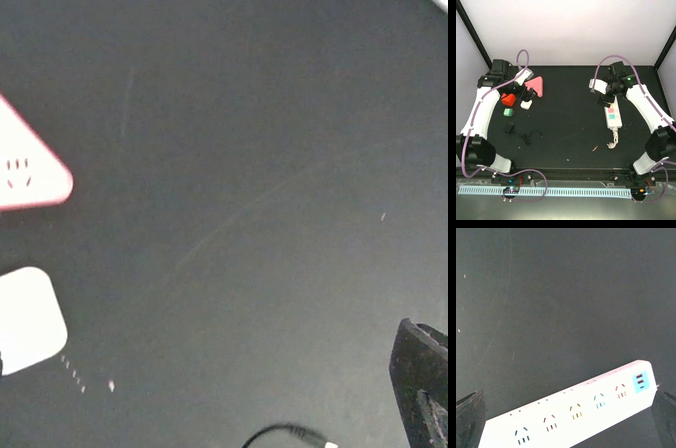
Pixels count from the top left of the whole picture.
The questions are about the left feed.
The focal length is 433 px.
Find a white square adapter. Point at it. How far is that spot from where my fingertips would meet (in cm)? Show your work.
Where the fingertips would meet: at (196, 344), depth: about 9.6 cm
White square adapter: at (22, 315), depth: about 30.9 cm
Forward = object depth - fingertip depth = 30.9 - 9.6 = 21.3 cm
Right of the fingertips: about -12.4 cm
Down from the fingertips: about 5.3 cm
Distance = sqrt(forward^2 + right^2 + down^2) = sqrt(21.3^2 + (-12.4)^2 + 5.3^2) = 25.2 cm
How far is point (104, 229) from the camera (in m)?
0.345
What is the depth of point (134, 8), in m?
0.400
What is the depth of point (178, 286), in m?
0.338
